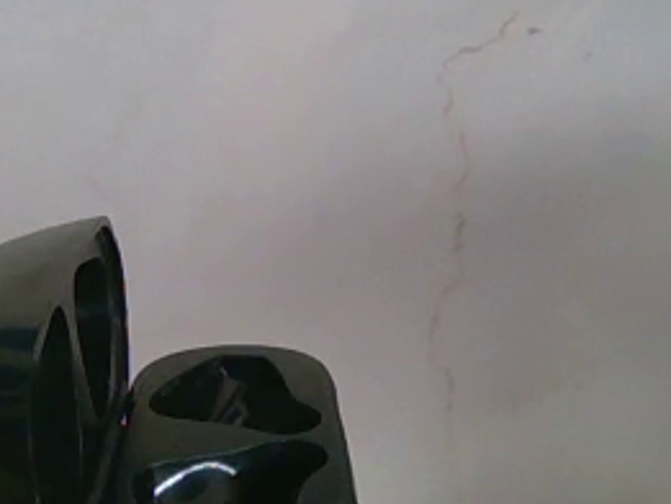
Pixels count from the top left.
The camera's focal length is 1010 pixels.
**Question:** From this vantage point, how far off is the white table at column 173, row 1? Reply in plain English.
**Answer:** The white table at column 173, row 1 is at a depth of 14 inches.

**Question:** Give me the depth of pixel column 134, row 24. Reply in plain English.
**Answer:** The distance between the camera and pixel column 134, row 24 comes out to 14 inches.

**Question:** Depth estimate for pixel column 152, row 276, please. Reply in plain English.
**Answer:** In this image, the depth of pixel column 152, row 276 is roughly 11 inches.

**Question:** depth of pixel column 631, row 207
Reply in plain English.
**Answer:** Pixel column 631, row 207 has a depth from the camera of 15 inches.

